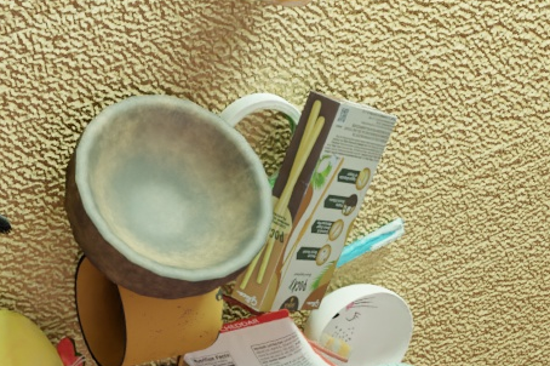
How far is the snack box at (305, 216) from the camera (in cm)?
96.2
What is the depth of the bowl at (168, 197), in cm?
85.9
